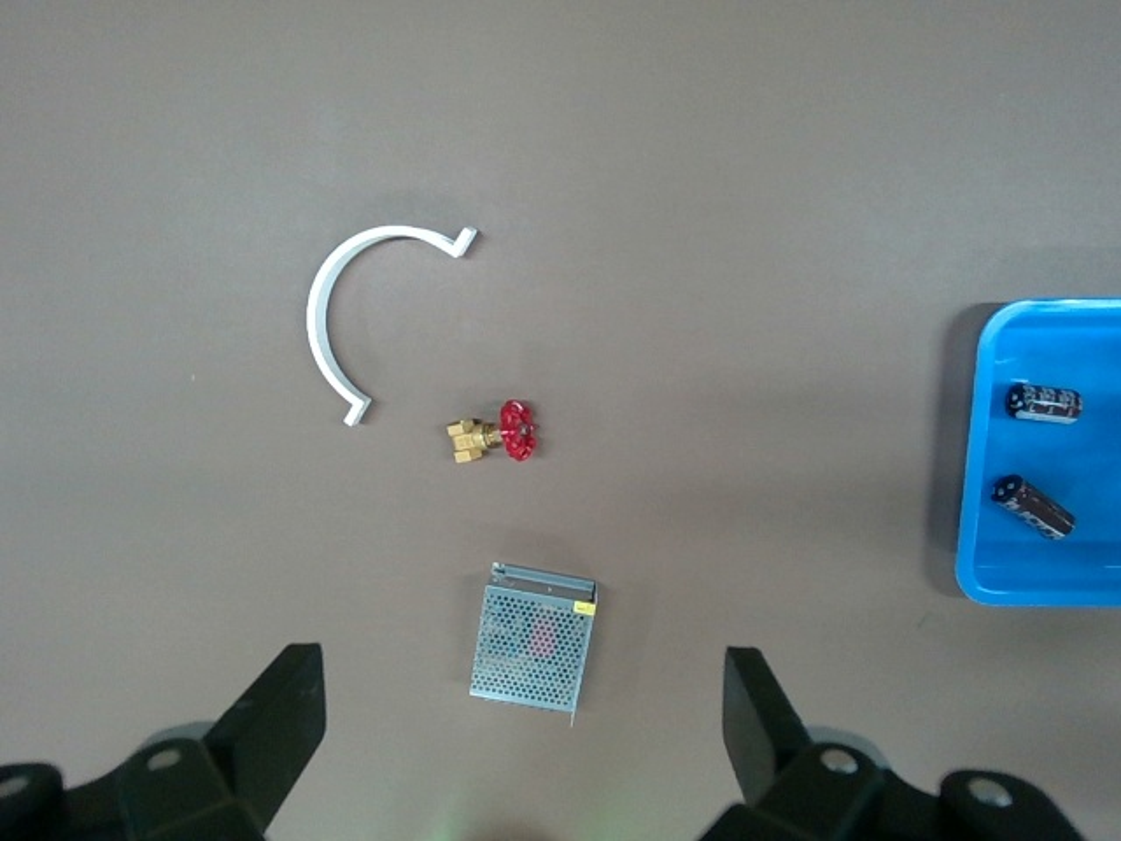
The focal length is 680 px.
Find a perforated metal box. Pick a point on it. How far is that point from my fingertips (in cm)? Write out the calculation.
Where the fingertips would meet: at (523, 684), depth ≈ 16.4 cm
Perforated metal box: at (538, 614), depth ≈ 60.4 cm
Ahead = object depth − fingertip depth = 60.4 − 16.4 = 44.0 cm
Right of the fingertips ≈ -1.4 cm
Down from the fingertips ≈ 10.3 cm
Total distance = √(ahead² + right² + down²) = √(44.0² + (-1.4)² + 10.3²) = 45.2 cm
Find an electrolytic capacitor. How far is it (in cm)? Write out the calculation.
Location: (1013, 491)
Edge pixels: (997, 481), (1069, 533)
Size in pixels = √((1069 − 997)² + (533 − 481)²) = 89 px
Real size ≈ 7.3 cm
Depth = focal length × real size / size in pixels = 680 × 7.3 / 89 = 55.8 cm
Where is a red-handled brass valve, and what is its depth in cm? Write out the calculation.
Location: (473, 437)
Edge pixels: (453, 447), (535, 425)
Size in pixels = √((535 − 453)² + (447 − 425)²) = 85 px
Real size ≈ 7.4 cm
Depth = focal length × real size / size in pixels = 680 × 7.4 / 85 = 59.2 cm
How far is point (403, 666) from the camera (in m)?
0.656
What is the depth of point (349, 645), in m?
0.654
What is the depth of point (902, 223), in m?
0.563
